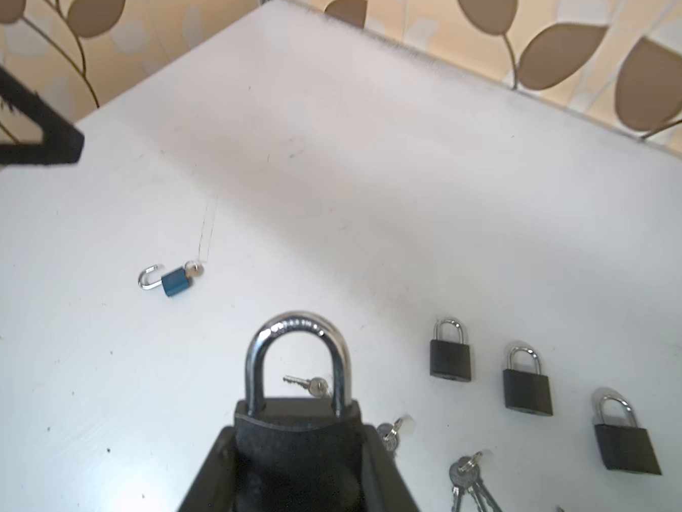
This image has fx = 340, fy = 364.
> If a wiper moved leftward across the whole photo, which would it pass later, the blue padlock at pixel <177, 281> or the steel shackle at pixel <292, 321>?
[A] the blue padlock [B] the steel shackle
[A] the blue padlock
> Which way would you flick the steel shackle, left or right from the camera's view, to shrink its gap to the blue padlock at pixel <177, 281>?
[A] left [B] right
[A] left
